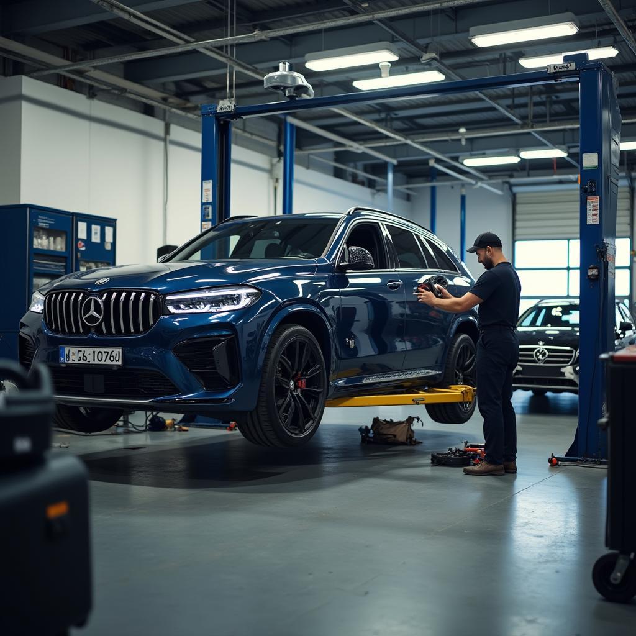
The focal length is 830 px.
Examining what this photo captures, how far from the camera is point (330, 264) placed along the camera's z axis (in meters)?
6.08

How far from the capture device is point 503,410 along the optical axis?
617 centimetres

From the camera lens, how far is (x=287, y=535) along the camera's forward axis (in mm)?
4117

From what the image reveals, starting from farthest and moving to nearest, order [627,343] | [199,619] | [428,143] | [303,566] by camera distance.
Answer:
[428,143]
[627,343]
[303,566]
[199,619]

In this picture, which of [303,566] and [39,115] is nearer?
[303,566]

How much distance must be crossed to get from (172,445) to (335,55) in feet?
22.6

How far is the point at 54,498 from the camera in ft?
6.63

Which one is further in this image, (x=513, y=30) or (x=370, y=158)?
(x=370, y=158)

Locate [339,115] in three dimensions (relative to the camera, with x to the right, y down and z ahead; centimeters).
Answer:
(51, -484, 1984)

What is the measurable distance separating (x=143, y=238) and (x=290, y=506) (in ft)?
38.2

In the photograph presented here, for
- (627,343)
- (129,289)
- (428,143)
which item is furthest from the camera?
(428,143)

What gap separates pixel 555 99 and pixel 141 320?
16.0 metres

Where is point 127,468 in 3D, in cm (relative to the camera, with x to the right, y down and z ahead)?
(-139, 110, 604)

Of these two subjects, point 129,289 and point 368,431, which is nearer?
point 129,289

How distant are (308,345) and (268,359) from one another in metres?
0.46

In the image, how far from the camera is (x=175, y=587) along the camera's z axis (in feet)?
10.6

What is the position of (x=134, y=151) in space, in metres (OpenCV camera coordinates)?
(-3.44, -3.11, 15.55)

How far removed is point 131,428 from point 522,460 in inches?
158

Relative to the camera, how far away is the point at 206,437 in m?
7.95

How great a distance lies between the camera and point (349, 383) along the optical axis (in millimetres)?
6188

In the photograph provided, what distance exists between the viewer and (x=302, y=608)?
9.78 feet

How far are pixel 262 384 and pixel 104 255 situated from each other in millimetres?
7326

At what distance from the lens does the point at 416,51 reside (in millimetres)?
13922
